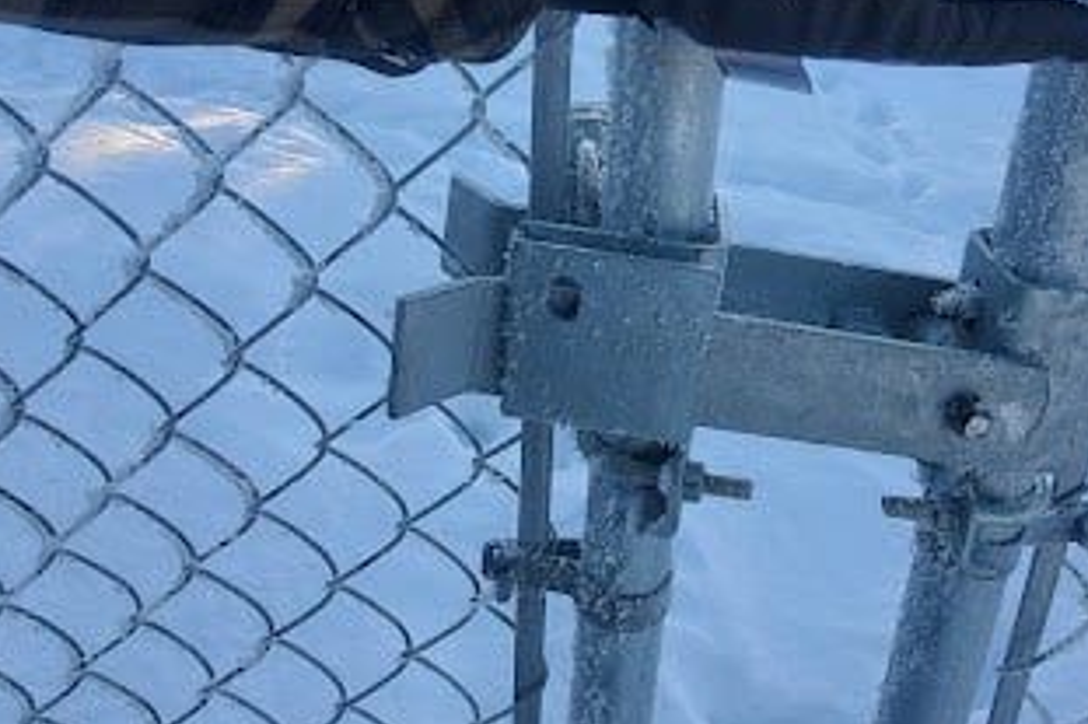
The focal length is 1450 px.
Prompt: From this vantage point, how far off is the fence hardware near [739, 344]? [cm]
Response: Somewhere near 55.9 centimeters.

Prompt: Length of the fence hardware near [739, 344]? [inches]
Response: I'd say 10.4 inches.

